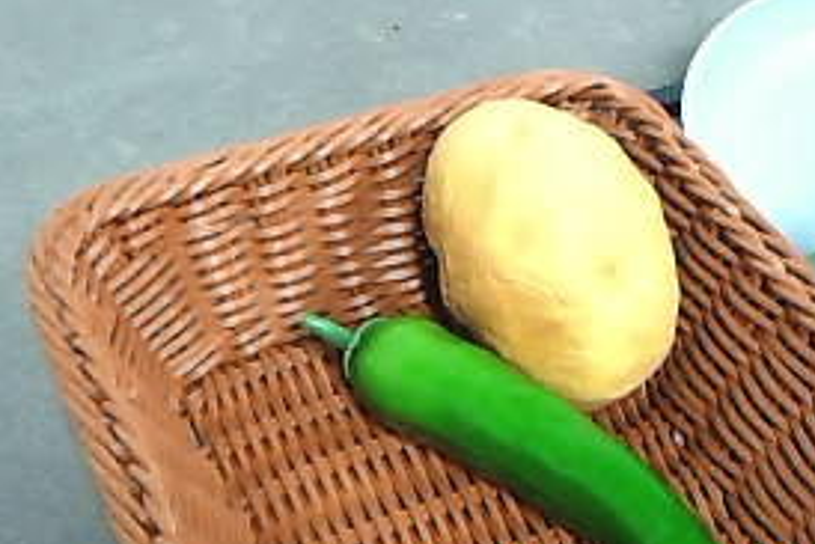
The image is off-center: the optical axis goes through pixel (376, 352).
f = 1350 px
Question: The camera defines the axes x right, y down, z forward. What's the position of the long green chilli pepper relative to it in m?
Answer: (0.053, 0.035, 0.351)

